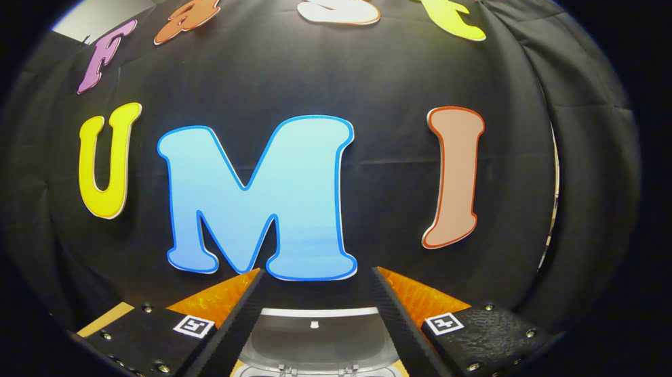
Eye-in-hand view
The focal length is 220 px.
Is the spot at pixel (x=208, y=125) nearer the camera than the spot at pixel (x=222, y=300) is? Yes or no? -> No
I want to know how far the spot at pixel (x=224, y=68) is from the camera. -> 0.297 m
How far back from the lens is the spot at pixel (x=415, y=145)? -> 0.335 m
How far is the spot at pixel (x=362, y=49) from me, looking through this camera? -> 0.319 m
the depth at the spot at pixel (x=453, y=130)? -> 0.341 m
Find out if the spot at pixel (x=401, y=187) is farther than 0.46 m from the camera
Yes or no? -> No
